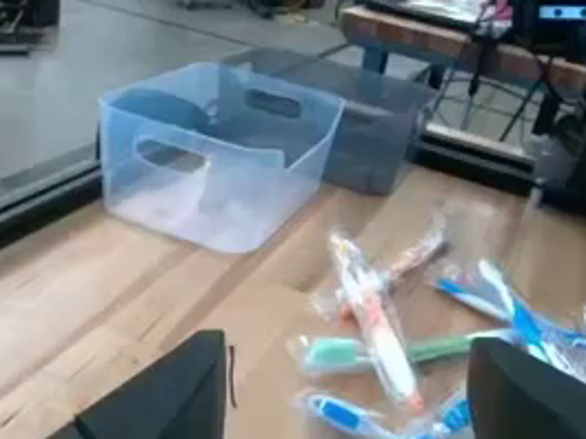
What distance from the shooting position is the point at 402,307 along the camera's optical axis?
482mm

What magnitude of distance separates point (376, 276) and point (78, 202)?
0.221m

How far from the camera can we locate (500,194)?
0.735 metres

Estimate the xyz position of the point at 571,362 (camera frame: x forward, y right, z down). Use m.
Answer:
(0.445, 0.173, 0.089)

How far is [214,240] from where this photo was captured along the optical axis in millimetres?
506

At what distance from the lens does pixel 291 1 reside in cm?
511.9

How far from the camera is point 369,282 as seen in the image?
19.25 inches

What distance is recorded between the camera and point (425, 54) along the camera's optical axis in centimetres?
176.5

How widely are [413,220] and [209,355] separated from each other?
54.4cm

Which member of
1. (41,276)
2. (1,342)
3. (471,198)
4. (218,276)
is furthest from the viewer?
(471,198)

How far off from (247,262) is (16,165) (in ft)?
7.906

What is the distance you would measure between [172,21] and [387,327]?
16.900ft

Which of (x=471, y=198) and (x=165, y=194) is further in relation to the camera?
(x=471, y=198)

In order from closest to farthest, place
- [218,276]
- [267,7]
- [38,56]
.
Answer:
[218,276] → [38,56] → [267,7]

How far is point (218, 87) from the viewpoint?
676 millimetres

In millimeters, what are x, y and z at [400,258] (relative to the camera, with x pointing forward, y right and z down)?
(542, 80, 30)

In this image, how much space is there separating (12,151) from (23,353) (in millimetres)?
2639

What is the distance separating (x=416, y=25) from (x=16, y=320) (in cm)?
156.1

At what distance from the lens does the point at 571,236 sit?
664 millimetres

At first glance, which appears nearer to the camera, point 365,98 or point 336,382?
point 336,382

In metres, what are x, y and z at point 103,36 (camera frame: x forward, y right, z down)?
(4.658, -1.221, -1.170)

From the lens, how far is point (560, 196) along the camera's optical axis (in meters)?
0.724

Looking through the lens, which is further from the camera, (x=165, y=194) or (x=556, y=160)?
(x=556, y=160)
